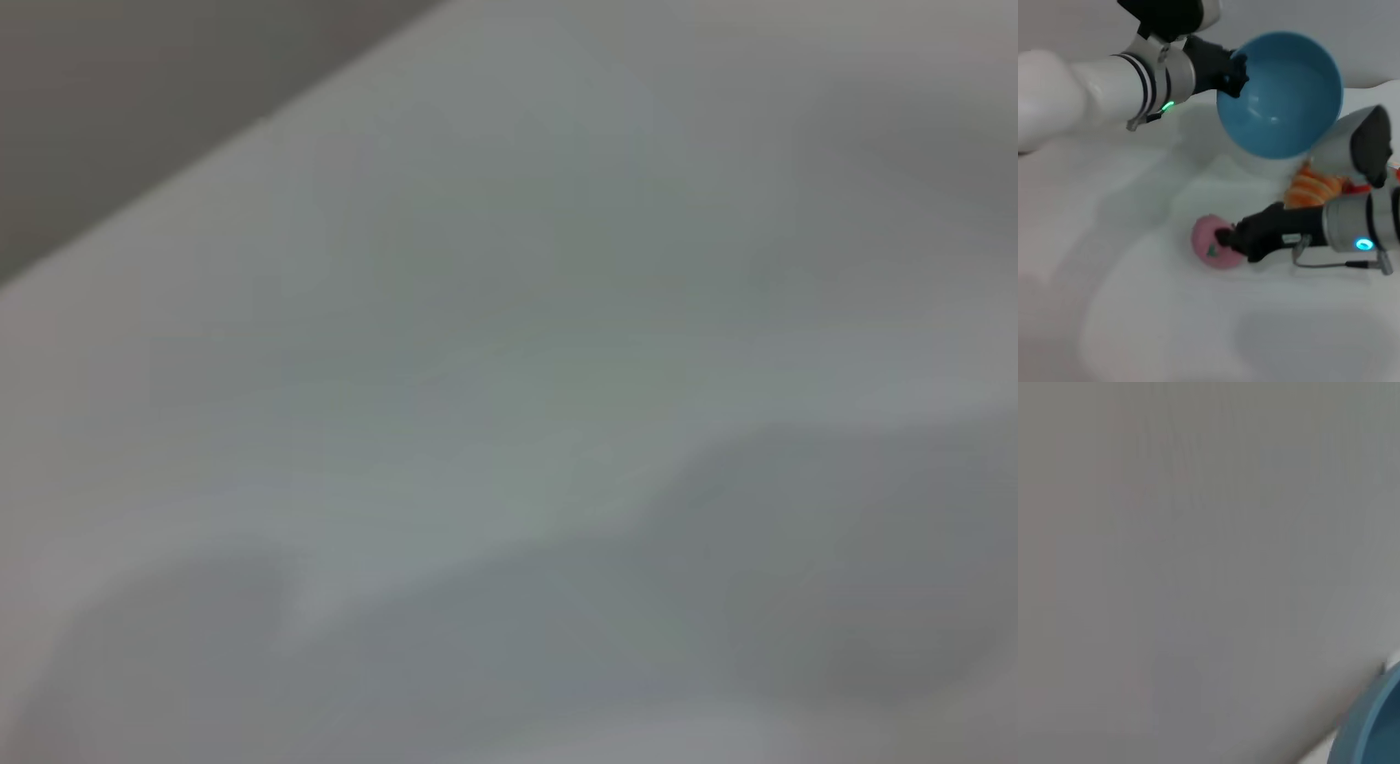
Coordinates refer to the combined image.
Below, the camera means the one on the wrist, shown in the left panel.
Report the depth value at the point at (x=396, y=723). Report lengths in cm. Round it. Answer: 33
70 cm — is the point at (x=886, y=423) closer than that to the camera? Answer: Yes.
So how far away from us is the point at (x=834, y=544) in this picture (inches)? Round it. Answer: 13
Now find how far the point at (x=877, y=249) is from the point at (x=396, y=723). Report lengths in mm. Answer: 190
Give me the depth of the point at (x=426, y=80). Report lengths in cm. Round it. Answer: 58
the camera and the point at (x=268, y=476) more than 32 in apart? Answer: No.
